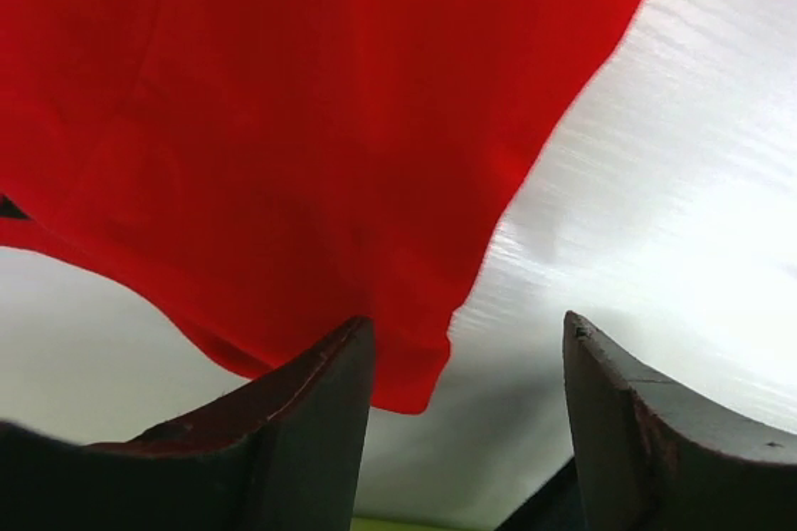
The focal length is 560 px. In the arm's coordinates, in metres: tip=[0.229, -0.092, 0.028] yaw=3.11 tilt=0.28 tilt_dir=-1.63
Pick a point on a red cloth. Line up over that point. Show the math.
Red cloth: pixel (285, 130)
Going straight down, the gripper lands at: (466, 297)
Gap right in the picture ≈ -0.042 m
Gap up in the picture ≈ 0.053 m
Picture right, in the arm's axes = (cos(yaw), sin(yaw)) = (cos(3.11), sin(3.11)) = (-1.000, 0.032)
Picture up, in the arm's axes = (-sin(yaw), cos(yaw)) = (-0.032, -1.000)
Move = gap right · picture right + gap up · picture up = -0.042 · (-1.000, 0.032) + 0.053 · (-0.032, -1.000) = (0.040, -0.054) m
Goal = tip + move = (0.229, -0.092) + (0.040, -0.054) = (0.269, -0.146) m
Length of the move = √(0.040² + (-0.054)²) = 0.067 m
Lined up to begin with (within 0.02 m)? 0.067 ≥ 0.02, so no
